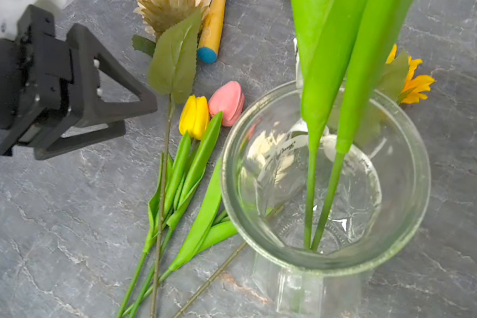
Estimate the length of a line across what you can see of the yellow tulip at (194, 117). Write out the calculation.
Actual size: about 4.2 cm
Opposite edges: (189, 134), (202, 96)
Apparent size = sqrt((202 - 189)^2 + (134 - 96)^2) = 40 px
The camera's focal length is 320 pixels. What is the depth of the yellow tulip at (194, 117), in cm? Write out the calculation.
Depth = focal length * actual size / apparent size = 320 * 4.2 / 40 = 33.6 cm
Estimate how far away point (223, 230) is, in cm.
31.7
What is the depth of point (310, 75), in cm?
14.0
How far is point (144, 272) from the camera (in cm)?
32.4
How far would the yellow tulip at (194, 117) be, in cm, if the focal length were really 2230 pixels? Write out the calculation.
Depth = focal length * actual size / apparent size = 2230 * 4.2 / 40 = 234.2 cm
